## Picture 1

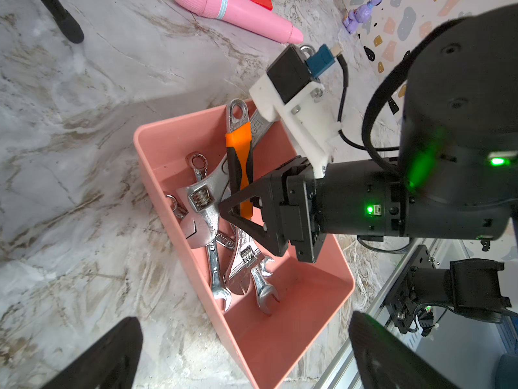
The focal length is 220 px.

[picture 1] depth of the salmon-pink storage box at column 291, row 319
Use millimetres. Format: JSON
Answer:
{"result_mm": 248}
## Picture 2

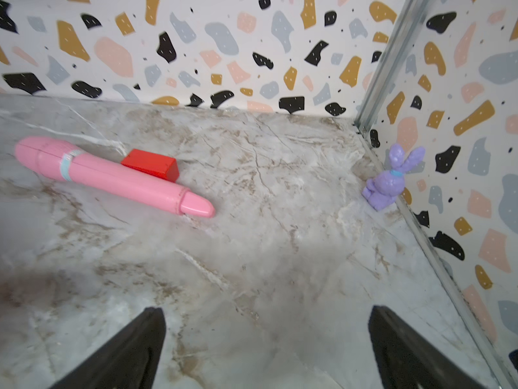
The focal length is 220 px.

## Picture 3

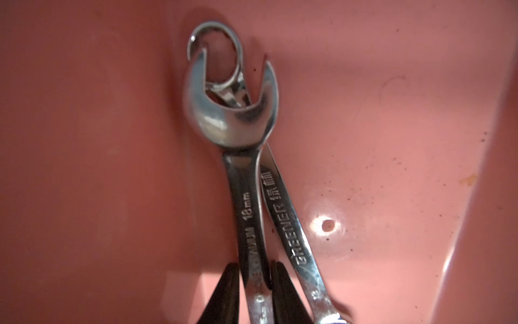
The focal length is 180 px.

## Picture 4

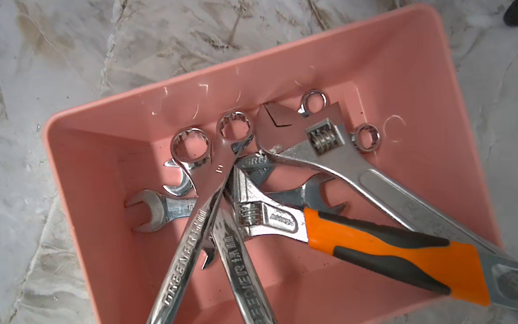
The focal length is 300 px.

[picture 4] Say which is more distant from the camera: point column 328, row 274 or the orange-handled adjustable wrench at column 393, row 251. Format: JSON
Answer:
{"result": "point column 328, row 274"}
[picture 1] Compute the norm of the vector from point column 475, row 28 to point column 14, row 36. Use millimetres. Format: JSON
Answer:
{"result_mm": 342}
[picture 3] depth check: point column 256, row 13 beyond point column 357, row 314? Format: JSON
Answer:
{"result": false}
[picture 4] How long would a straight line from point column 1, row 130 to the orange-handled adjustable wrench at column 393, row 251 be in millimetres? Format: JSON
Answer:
{"result_mm": 300}
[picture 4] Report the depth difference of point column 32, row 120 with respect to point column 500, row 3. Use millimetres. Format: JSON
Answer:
{"result_mm": -73}
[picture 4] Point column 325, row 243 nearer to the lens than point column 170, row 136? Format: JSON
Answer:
{"result": true}
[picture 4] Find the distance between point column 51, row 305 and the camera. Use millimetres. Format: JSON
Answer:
{"result_mm": 213}
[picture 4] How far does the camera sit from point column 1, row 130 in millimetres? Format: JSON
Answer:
{"result_mm": 222}
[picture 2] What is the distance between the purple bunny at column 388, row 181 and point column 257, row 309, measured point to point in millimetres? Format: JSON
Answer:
{"result_mm": 210}
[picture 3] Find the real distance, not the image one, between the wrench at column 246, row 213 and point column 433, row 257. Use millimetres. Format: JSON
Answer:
{"result_mm": 100}
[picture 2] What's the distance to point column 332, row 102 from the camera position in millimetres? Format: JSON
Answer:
{"result_mm": 455}
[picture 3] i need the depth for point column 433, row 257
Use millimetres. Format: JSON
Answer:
{"result_mm": 92}
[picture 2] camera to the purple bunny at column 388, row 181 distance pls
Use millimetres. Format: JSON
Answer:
{"result_mm": 267}
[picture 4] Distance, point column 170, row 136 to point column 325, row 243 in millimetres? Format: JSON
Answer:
{"result_mm": 141}
